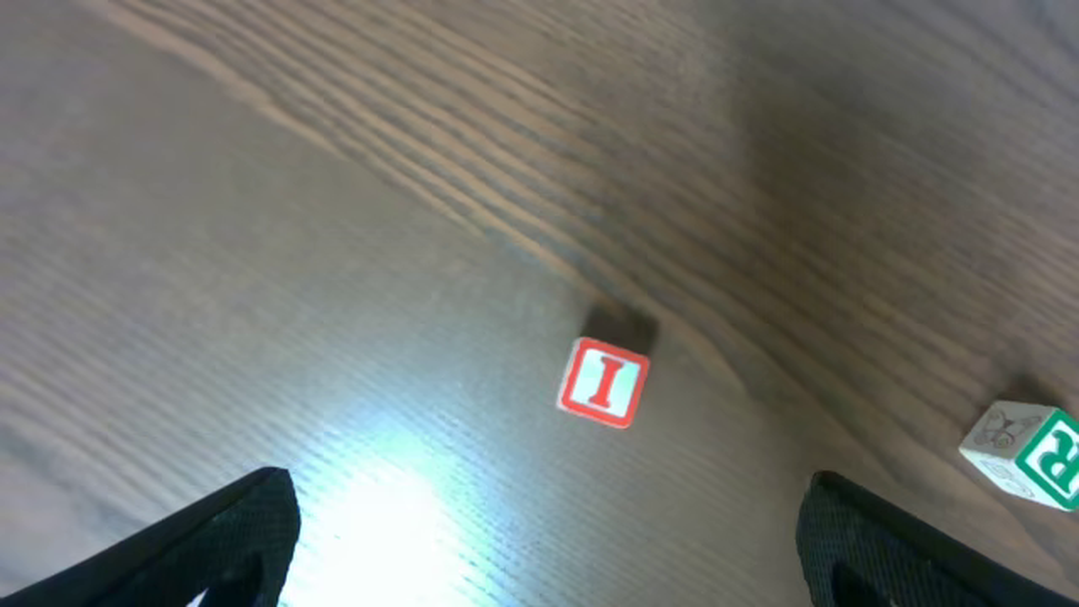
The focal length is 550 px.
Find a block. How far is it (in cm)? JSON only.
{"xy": [1020, 444], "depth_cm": 21.8}
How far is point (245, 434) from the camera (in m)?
0.248
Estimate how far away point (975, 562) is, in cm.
6.3
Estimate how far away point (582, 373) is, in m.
0.219
